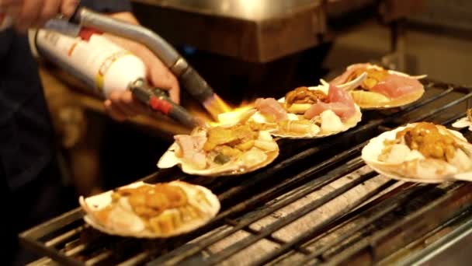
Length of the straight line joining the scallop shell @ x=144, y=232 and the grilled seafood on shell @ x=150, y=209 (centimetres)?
About 2.4 centimetres, straight-line.
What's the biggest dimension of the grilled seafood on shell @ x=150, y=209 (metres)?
I make the grilled seafood on shell @ x=150, y=209 about 0.122 metres.
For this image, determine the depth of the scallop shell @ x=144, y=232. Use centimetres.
Maybe 101.7 centimetres.
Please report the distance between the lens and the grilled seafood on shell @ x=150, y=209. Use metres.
Around 1.030 metres.
